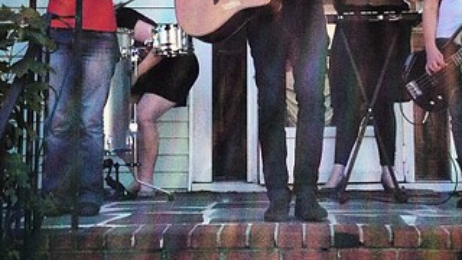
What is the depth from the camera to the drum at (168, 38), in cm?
521.5
